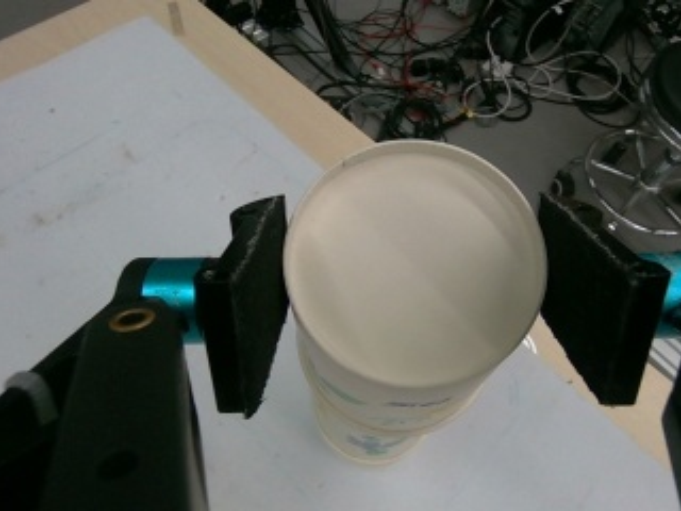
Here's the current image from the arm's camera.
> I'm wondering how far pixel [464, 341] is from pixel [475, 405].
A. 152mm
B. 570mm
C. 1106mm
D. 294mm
D
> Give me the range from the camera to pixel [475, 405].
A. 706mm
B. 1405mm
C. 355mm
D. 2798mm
C
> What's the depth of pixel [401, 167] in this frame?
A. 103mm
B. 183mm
A
